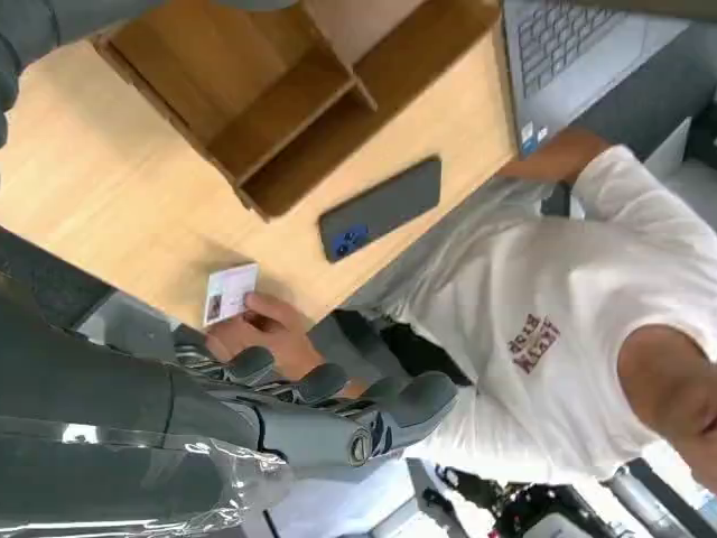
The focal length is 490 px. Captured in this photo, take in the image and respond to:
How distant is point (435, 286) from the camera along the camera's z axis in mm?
939

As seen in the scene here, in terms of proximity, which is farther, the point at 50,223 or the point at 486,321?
the point at 486,321

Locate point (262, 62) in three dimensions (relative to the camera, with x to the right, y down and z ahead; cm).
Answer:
(-6.2, -13.3, 30.7)

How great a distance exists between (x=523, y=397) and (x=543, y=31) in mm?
547

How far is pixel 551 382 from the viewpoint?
2.602 ft

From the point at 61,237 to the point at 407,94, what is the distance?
0.947 feet

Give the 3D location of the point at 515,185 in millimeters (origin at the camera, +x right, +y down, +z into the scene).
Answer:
(301, -161, 963)

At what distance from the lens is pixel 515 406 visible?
81.3 cm

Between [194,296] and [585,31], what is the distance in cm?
51.0

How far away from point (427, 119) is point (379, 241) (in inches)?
6.34

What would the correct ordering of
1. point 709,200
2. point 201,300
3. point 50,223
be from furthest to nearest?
point 709,200
point 201,300
point 50,223

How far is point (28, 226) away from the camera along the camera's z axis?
0.349 m

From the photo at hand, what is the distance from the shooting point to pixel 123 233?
399 millimetres

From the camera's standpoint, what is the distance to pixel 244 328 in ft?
1.661

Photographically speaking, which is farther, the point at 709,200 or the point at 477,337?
the point at 709,200

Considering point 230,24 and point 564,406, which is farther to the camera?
point 564,406

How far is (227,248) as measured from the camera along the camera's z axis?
0.473m

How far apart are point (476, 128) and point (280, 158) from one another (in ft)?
1.062

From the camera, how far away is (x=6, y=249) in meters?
1.064

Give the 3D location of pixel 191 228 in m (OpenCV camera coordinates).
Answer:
(-0.155, -0.038, 0.435)

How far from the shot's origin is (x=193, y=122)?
30.6cm

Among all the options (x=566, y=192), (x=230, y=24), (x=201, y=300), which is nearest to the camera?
(x=230, y=24)

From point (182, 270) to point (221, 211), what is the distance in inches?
2.90
